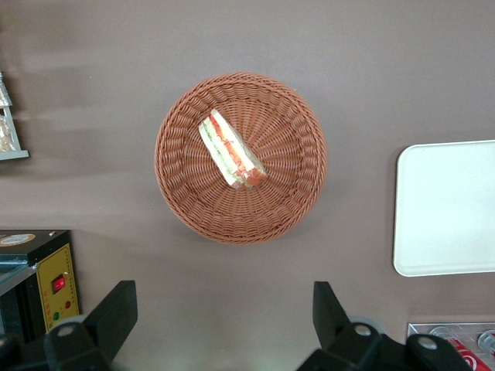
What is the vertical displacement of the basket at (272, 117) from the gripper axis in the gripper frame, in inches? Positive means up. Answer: 4.6
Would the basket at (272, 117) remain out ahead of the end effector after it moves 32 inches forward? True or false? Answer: false
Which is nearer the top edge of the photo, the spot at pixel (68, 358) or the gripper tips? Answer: the gripper tips
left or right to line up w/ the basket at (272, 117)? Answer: right
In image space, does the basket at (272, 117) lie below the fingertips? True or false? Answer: false
